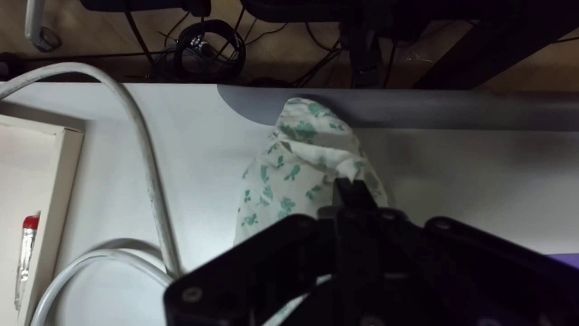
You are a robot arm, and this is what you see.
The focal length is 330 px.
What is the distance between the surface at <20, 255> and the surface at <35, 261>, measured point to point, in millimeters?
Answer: That's roughly 29 mm.
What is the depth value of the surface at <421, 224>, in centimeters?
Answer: It's 26.1 cm away.
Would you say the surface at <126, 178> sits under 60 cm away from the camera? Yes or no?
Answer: yes
